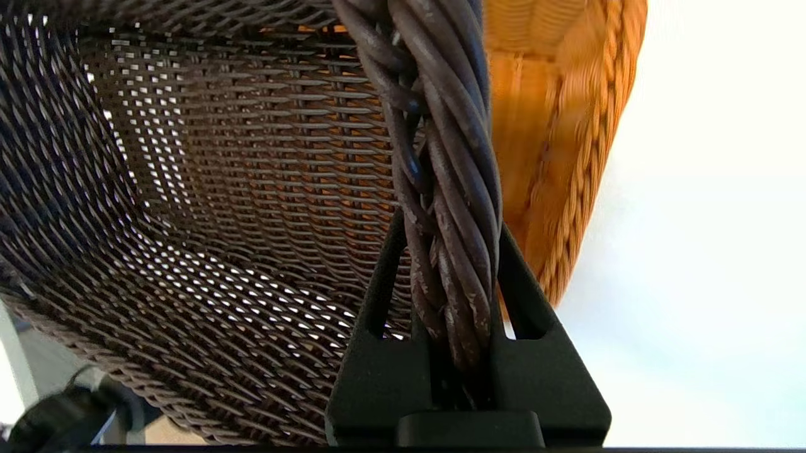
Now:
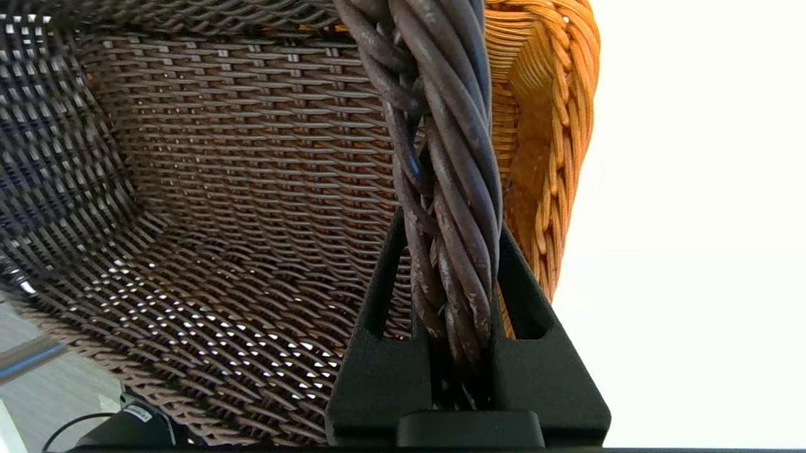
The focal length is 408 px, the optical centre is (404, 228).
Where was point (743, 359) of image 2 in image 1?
[736, 336]
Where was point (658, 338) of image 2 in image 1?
[660, 314]
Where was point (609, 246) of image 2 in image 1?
[622, 225]
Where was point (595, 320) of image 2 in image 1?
[603, 294]
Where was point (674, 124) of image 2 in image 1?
[689, 116]
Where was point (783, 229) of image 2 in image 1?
[781, 217]
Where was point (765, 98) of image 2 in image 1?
[773, 97]
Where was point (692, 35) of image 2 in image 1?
[712, 38]
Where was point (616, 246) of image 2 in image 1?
[629, 225]
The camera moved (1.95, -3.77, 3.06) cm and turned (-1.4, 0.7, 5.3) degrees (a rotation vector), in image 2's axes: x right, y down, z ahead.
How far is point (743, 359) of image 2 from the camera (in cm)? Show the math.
Same point in image 1: (736, 336)
Lens distortion: small
Corrected for the turn = (736, 336) rotated by (1.4, -0.7, -5.3) degrees = (734, 294)
Parallax in y = 294 - 359 = -65 px
Pixels from centre = 294 - 228 = 66 px
Depth = (focal length * move down - pixels from centre * move ahead) / parallax = (408 * (-3.77) - 66 * 3.06) / (-65) = (-1538.16 - 201.96) / (-65) = -1740.12 / (-65) = 26.8 cm
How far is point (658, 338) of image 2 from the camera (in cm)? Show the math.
Same point in image 1: (660, 314)
Lens distortion: small
Corrected for the turn = (660, 314) rotated by (1.4, -0.7, -5.3) degrees = (658, 280)
Parallax in y = 280 - 338 = -58 px
Pixels from centre = 280 - 228 = 52 px
Depth = (focal length * move down - pixels from centre * move ahead) / parallax = (408 * (-3.77) - 52 * 3.06) / (-58) = (-1538.16 - 159.12) / (-58) = -1697.28 / (-58) = 29.3 cm
